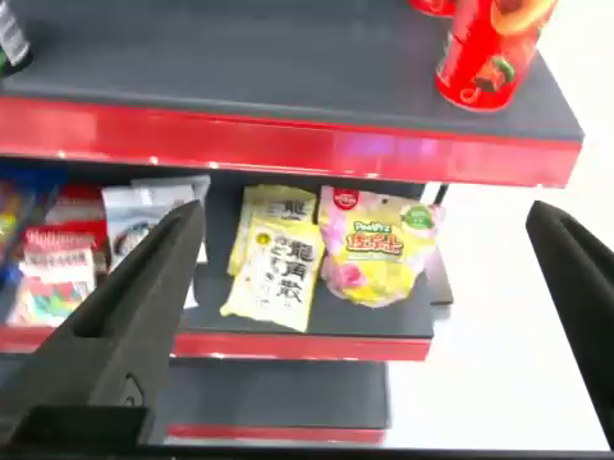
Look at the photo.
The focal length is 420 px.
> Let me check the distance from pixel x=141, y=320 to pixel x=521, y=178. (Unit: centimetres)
32.2 centimetres
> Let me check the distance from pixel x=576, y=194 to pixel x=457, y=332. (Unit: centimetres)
80.3 centimetres
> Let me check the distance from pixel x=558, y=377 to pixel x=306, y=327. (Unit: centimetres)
90.2 centimetres
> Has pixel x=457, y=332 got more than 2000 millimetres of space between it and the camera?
nope
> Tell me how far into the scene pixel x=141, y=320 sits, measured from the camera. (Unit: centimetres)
8.8 centimetres
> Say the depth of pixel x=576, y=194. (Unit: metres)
1.546 metres
